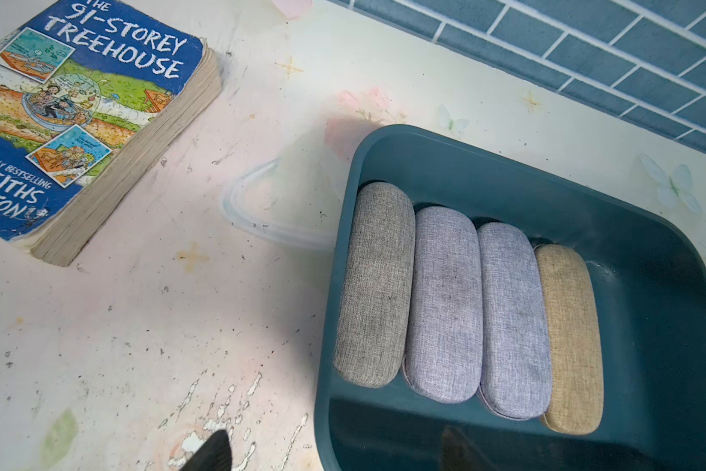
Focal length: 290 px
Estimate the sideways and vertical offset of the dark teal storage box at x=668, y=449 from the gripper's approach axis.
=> Shift 292 mm to the right and 160 mm down.
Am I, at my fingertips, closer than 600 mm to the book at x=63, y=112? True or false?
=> true
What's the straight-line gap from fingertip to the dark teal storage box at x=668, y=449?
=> Close to 346 mm.
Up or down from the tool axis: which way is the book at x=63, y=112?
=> In the tool frame, pointing straight at the book at x=63, y=112 requires the gripper to move up.
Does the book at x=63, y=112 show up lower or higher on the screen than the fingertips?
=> The book at x=63, y=112 is higher in the shot.
